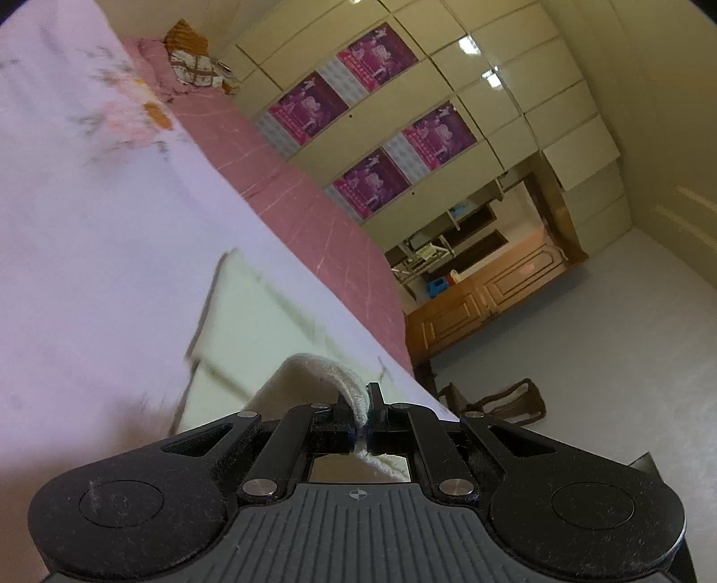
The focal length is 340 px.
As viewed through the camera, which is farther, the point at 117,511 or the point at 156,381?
the point at 156,381

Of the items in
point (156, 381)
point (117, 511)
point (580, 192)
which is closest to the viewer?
point (117, 511)

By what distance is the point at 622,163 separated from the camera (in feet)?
6.76

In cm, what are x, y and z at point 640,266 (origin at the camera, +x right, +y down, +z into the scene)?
(255.7, -43.2, 225.0)

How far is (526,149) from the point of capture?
7.115 feet

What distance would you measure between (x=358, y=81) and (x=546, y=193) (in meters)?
2.05

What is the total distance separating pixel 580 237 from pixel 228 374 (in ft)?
10.98

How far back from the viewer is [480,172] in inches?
90.59

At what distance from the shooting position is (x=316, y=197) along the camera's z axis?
1.66 meters

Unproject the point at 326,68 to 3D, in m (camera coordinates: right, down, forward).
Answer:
(-0.230, -1.644, 1.811)

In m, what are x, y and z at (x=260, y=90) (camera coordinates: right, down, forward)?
(-0.686, -1.524, 1.861)

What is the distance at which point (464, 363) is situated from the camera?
3.07 m

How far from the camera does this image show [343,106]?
1.99 m

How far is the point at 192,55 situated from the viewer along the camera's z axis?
107.2 cm

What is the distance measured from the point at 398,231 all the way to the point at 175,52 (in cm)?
203.6

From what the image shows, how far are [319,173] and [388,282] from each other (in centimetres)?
101.8

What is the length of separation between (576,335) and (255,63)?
3.22 metres

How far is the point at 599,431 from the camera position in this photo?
5.858ft

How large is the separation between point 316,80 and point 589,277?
9.353 feet

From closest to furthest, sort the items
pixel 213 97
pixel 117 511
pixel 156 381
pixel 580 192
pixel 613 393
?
1. pixel 117 511
2. pixel 156 381
3. pixel 213 97
4. pixel 613 393
5. pixel 580 192

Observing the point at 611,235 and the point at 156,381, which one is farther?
the point at 611,235

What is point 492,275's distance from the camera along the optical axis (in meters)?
3.31
